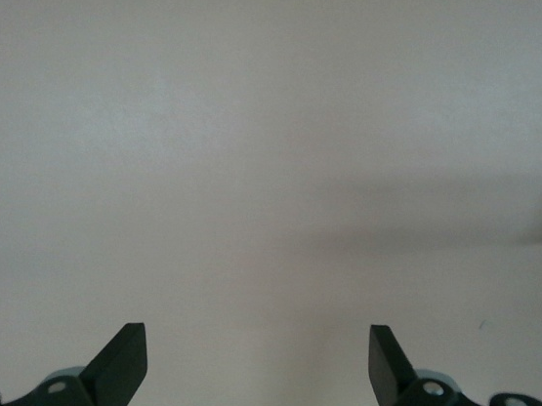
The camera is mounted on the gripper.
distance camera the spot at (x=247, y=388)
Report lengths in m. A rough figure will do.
0.67m
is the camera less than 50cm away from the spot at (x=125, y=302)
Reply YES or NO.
NO
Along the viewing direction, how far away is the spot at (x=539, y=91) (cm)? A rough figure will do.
60cm
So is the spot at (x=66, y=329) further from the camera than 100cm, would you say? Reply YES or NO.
NO
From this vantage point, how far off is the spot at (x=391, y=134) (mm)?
608mm
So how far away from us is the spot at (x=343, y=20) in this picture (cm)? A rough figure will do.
58cm
